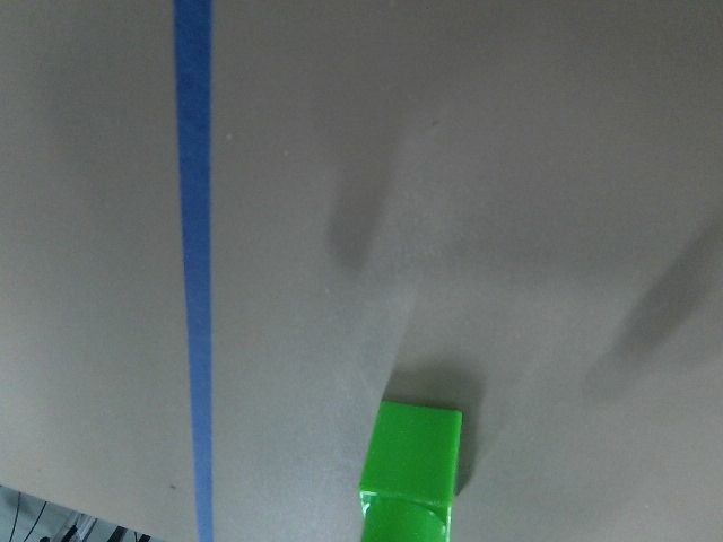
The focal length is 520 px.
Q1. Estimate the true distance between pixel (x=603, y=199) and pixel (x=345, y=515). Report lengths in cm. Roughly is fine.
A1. 21 cm

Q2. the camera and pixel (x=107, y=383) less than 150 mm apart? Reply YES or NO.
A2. NO.

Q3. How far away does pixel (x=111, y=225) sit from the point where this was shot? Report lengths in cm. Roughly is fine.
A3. That's 18 cm.

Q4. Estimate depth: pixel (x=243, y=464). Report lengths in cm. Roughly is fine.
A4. Roughly 26 cm.

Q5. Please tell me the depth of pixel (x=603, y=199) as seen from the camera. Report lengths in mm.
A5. That's 133 mm.

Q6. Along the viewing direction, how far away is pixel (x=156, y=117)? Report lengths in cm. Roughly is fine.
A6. 15 cm from the camera.

